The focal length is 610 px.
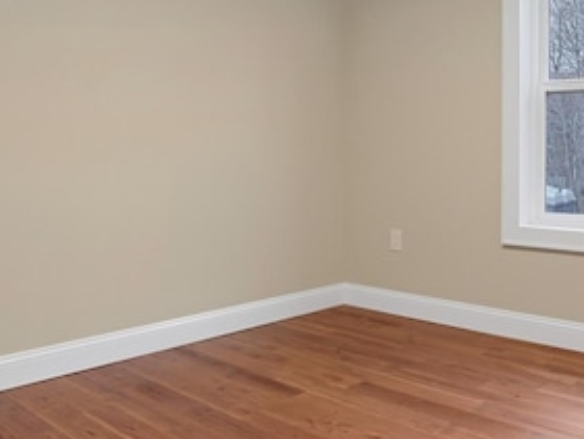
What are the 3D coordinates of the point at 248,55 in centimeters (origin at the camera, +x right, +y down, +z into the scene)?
(-24, -97, 359)

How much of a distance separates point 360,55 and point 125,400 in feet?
8.43

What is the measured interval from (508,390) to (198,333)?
166cm

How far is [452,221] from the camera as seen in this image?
3.62 m

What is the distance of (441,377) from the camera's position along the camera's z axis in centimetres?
279

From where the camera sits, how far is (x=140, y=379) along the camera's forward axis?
114 inches

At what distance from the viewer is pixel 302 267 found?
3987mm

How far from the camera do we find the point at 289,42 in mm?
3812

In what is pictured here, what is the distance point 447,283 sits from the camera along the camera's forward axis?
366 cm

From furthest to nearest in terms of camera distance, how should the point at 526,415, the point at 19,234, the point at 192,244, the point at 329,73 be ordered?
the point at 329,73 → the point at 192,244 → the point at 19,234 → the point at 526,415

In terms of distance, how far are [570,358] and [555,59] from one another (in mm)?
1611

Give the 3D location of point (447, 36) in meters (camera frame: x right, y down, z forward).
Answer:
(0.95, -1.10, 3.54)

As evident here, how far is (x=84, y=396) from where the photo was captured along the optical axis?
274 cm

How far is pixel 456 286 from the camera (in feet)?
11.9

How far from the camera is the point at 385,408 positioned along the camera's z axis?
8.11ft

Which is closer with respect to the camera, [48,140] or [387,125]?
[48,140]

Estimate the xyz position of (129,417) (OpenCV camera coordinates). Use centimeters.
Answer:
(-60, 75, 250)

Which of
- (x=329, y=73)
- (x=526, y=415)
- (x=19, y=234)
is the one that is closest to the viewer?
(x=526, y=415)

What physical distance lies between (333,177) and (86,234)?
5.62ft

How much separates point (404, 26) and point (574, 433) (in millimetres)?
2578

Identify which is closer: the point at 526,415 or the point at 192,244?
the point at 526,415

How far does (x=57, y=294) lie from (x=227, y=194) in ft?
3.41

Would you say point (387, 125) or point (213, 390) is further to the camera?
point (387, 125)
